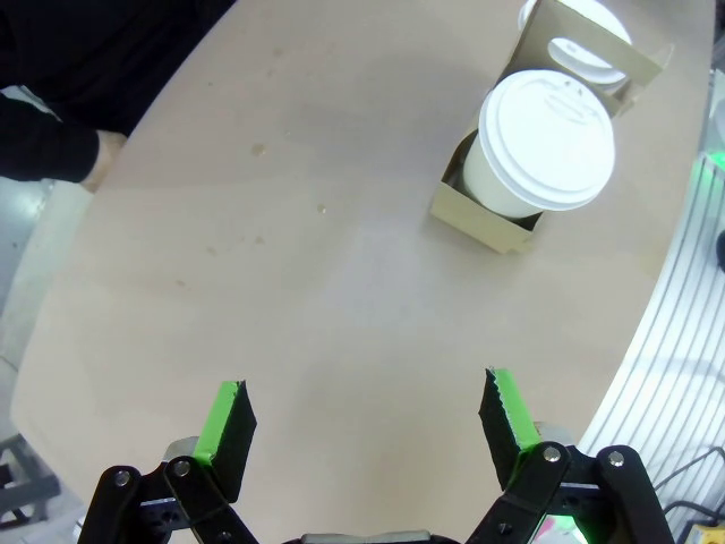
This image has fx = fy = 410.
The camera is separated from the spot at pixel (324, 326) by 39 cm.
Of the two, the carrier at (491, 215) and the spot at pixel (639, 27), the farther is the spot at pixel (639, 27).
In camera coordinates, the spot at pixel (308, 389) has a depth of 38 cm.
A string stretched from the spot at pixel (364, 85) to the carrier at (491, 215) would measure 21 cm.
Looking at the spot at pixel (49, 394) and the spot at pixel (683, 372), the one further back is the spot at pixel (683, 372).
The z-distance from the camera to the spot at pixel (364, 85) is 41 cm.
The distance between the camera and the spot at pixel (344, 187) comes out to 40 cm.
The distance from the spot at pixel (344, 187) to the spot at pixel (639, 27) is 49 cm.
